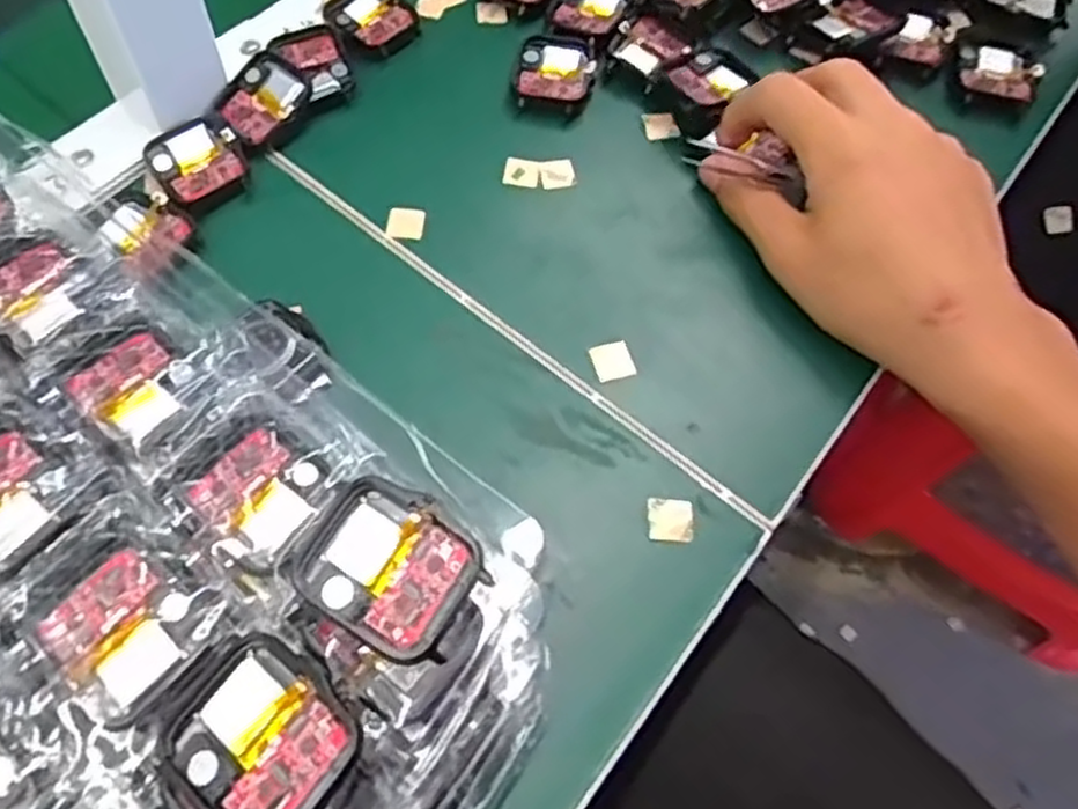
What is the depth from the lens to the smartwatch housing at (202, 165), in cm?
38.5
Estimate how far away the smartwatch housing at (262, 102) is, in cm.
40.3
